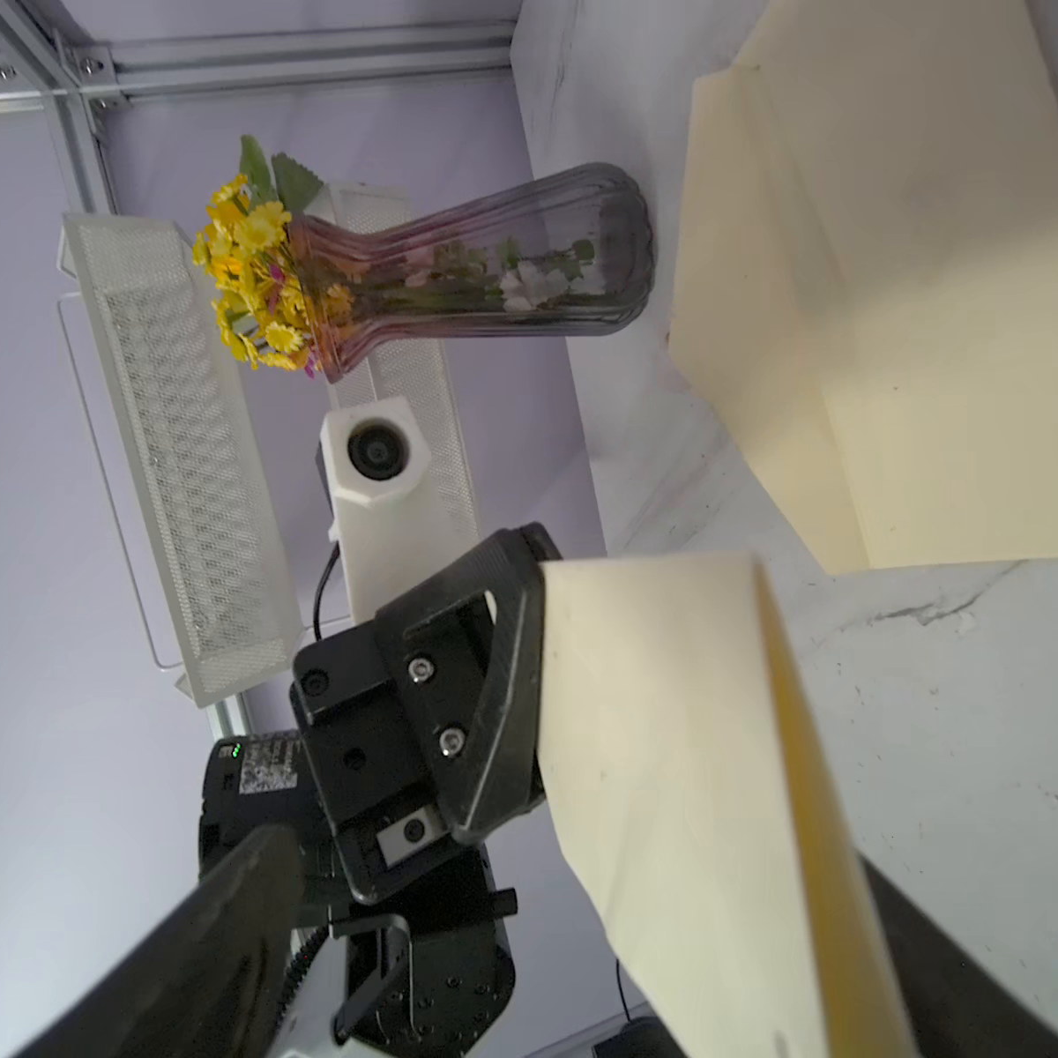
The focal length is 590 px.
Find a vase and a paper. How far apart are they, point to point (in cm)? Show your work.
Vase: pixel (535, 258), depth: about 37.6 cm
Paper: pixel (905, 336), depth: about 21.6 cm
Offset in the image plane: about 16.3 cm
Depth offset = 37.6 - 21.6 = 16.0 cm
Distance = sqrt(offset in the image plane^2 + depth offset^2) = sqrt(16.3^2 + 16.0^2) = 22.8 cm
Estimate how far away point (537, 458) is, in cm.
63.0
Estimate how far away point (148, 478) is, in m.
0.435
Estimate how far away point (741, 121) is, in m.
0.274
